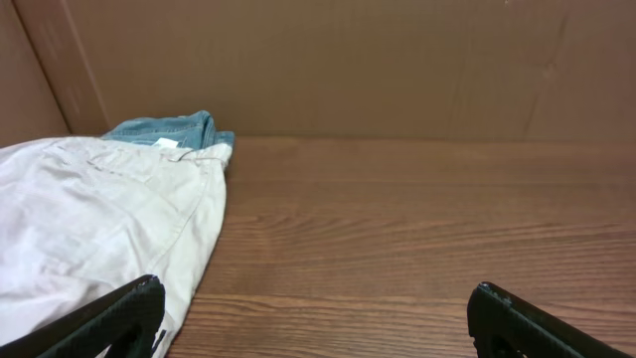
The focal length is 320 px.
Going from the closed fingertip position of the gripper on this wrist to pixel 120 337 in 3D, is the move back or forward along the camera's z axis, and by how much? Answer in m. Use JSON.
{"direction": "back", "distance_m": 0.018}

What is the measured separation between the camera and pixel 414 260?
1.139 ft

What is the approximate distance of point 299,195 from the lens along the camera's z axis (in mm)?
455

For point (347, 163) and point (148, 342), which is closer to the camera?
point (148, 342)

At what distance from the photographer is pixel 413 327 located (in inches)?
10.88

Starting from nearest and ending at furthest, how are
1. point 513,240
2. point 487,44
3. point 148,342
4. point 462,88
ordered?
1. point 148,342
2. point 513,240
3. point 487,44
4. point 462,88

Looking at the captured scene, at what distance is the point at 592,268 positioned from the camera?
336 mm

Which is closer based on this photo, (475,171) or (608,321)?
(608,321)

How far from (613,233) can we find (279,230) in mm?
403

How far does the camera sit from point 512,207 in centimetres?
43.0

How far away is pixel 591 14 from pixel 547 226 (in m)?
0.366

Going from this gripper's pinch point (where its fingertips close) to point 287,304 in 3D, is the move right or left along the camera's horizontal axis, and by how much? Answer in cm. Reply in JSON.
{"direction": "left", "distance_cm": 2.9}

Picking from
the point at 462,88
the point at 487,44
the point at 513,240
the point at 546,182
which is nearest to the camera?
the point at 513,240

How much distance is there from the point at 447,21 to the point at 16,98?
75.3 cm

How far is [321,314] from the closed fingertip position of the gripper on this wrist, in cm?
21.1

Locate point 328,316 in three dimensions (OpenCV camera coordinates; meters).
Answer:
(0.008, 0.121, 0.285)

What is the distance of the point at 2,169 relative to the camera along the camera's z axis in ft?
1.227

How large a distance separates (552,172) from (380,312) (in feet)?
1.344

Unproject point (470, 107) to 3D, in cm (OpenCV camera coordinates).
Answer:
(27.5, -13.1, 58.7)

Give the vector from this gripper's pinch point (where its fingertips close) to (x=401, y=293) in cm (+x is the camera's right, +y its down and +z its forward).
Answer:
(7.9, 7.5, 21.2)

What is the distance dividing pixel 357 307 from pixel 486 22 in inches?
19.31

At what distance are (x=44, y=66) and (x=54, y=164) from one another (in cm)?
33.7

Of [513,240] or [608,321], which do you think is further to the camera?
[513,240]

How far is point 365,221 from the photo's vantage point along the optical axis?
0.404 metres

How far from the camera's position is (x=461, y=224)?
40.0 centimetres

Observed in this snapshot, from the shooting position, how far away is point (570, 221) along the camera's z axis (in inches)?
15.92

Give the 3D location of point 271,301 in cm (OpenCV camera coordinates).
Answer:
(-4.5, 11.3, 29.9)
